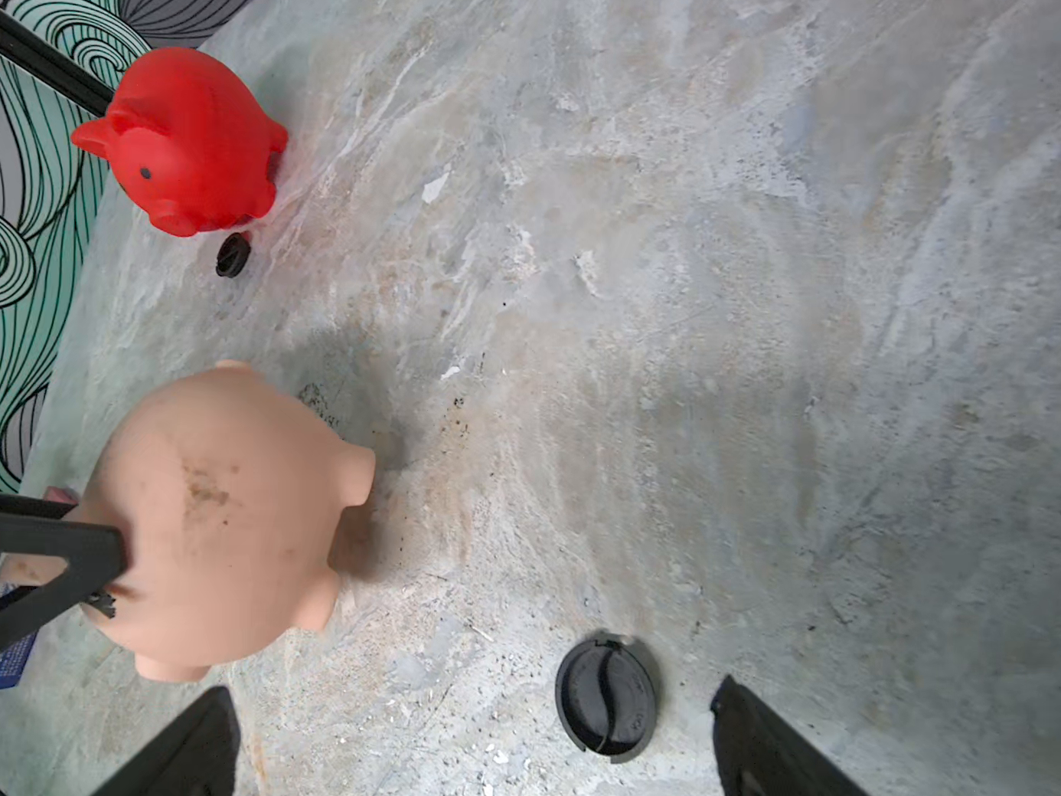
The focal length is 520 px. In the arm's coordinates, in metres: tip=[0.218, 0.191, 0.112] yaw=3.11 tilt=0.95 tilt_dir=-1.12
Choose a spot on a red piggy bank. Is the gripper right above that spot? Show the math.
Red piggy bank: at (186, 137)
Going straight down, the gripper lands at: (635, 672)
Offset right in the picture: about -0.236 m
Offset up in the picture: about 0.290 m
Picture right, in the arm's axes = (cos(yaw), sin(yaw)) = (cos(3.11), sin(3.11)) = (-1.000, 0.032)
Picture up, in the arm's axes = (-sin(yaw), cos(yaw)) = (-0.032, -1.000)
Move = offset right * picture right + offset up * picture up = -0.236 * (-1.000, 0.032) + 0.290 * (-0.032, -1.000) = (0.227, -0.298) m
Target = tip + move = (0.218, 0.191) + (0.227, -0.298) = (0.445, -0.107) m
Distance to move = sqrt(0.227^2 + (-0.298)^2) = 0.375 m
Lined up (within 0.02 m)? 0.375 >= 0.02, so no
